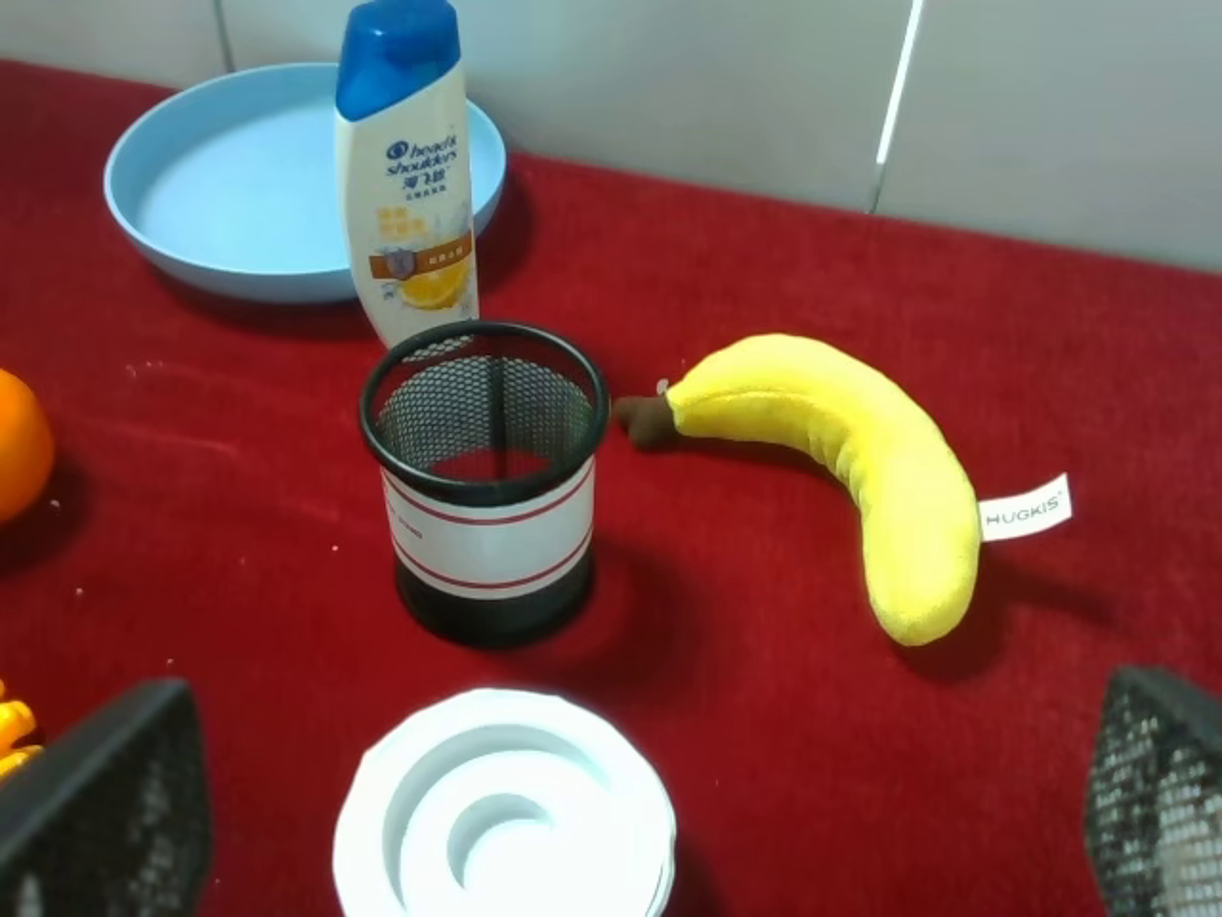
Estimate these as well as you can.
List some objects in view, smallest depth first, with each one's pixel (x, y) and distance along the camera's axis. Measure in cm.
black mesh pen holder: [1154, 818], 10.3 cm
white round container: [482, 803], 37.5 cm
yellow plastic object: [16, 719], 38.7 cm
yellow banana plush toy: [919, 511], 44.9 cm
orange fruit: [27, 449], 47.0 cm
black mesh pen holder: [485, 436], 47.4 cm
white shampoo bottle: [403, 149], 48.1 cm
light blue plate: [228, 184], 64.9 cm

